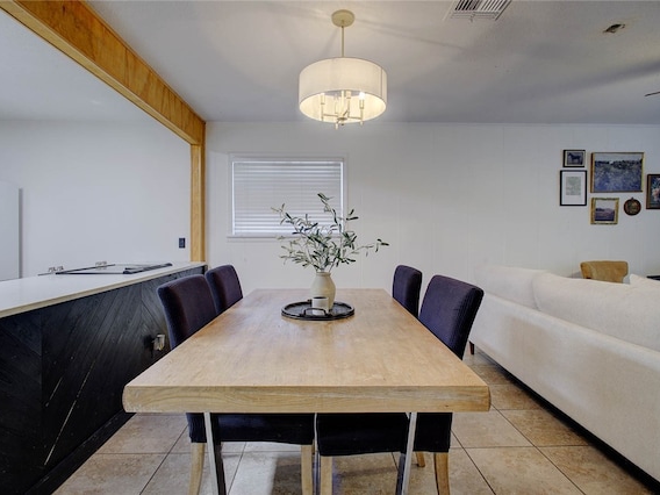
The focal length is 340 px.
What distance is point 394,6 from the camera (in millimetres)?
1847

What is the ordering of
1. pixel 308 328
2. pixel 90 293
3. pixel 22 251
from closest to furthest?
pixel 308 328, pixel 90 293, pixel 22 251

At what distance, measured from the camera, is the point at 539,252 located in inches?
153

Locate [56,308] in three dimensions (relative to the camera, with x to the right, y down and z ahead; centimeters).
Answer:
(-133, 30, 165)

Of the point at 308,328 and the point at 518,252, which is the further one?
the point at 518,252

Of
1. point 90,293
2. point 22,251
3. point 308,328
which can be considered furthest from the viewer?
point 22,251

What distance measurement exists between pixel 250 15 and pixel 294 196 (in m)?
1.96

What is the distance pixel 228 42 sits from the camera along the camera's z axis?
219 centimetres

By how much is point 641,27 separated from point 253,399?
2.96 metres

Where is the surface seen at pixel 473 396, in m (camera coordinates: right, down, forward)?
(0.39, 0.40, 0.92)

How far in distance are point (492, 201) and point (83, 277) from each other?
3.90 meters

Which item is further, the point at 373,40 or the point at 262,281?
the point at 262,281

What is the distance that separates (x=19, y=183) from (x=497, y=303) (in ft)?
15.5

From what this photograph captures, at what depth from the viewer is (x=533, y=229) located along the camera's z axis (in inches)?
152

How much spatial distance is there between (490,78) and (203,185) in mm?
2894

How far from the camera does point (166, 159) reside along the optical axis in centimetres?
364

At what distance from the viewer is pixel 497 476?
1.67 m

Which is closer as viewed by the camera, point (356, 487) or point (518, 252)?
point (356, 487)

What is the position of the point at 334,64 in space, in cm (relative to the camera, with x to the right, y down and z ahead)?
(2, -86, 161)

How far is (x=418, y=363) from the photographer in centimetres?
109

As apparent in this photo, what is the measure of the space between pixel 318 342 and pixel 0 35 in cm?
264

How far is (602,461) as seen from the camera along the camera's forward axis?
177 centimetres

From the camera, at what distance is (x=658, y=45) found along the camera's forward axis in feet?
7.52
